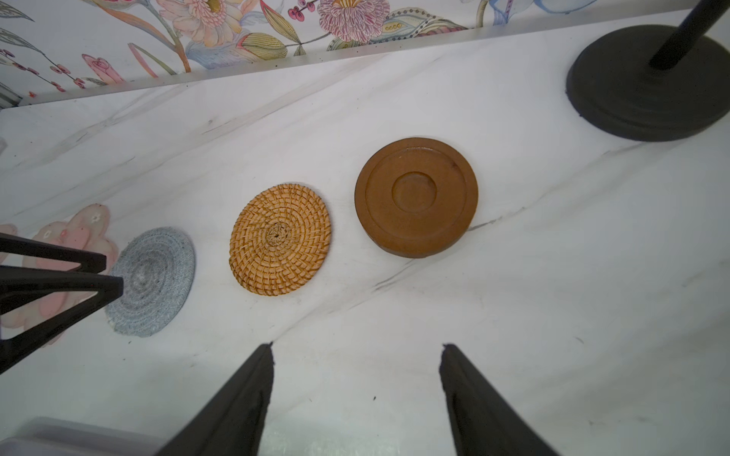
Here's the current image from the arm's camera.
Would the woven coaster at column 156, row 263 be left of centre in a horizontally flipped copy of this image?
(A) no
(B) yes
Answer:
A
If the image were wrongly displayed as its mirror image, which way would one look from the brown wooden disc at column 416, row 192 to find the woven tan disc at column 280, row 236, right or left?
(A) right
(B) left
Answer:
A
